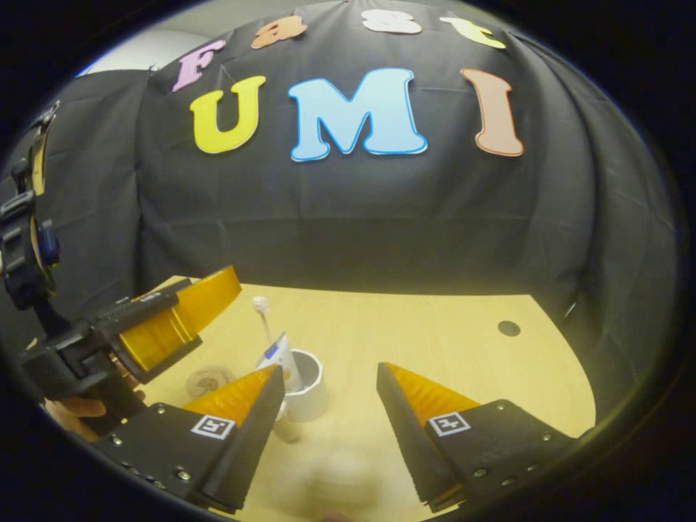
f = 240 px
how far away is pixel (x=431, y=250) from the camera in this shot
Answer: 56.7 centimetres
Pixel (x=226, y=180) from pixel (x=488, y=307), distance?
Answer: 82.8 centimetres
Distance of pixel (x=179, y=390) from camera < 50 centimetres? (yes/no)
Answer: yes
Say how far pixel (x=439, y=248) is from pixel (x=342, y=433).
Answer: 50.5 centimetres
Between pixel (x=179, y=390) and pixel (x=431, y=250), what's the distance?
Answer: 63.6 centimetres
